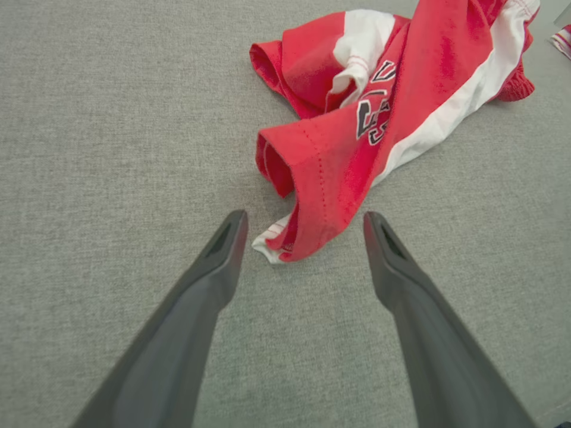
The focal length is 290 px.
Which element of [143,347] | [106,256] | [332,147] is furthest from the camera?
[106,256]

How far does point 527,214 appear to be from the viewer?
0.20 m

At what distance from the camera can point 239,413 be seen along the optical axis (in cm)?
12.8

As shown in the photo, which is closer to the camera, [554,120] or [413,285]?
[413,285]

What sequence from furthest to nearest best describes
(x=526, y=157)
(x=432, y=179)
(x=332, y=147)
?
(x=526, y=157), (x=432, y=179), (x=332, y=147)

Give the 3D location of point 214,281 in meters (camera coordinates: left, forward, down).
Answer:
(0.019, 0.079, 0.018)

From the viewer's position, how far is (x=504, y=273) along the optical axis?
0.18 meters

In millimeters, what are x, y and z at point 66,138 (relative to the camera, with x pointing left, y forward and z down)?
(119, 158, -41)

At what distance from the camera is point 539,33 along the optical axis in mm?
391

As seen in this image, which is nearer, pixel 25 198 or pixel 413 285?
pixel 413 285

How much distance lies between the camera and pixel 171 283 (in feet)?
0.46

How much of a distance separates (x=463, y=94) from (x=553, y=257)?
132 mm

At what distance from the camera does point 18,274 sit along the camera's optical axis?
12.9 cm

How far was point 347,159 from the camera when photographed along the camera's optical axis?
0.411ft

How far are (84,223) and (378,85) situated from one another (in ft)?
0.52

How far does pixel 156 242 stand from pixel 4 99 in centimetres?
12.8

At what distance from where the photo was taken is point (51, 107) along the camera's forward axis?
0.541 feet

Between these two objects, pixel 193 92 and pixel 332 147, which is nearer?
pixel 332 147

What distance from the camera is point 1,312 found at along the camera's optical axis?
0.12 m

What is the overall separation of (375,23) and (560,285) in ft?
0.70

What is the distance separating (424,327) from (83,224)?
0.497 feet

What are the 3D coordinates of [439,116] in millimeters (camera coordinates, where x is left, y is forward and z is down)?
(-103, 187, -65)

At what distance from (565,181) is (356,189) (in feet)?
0.72
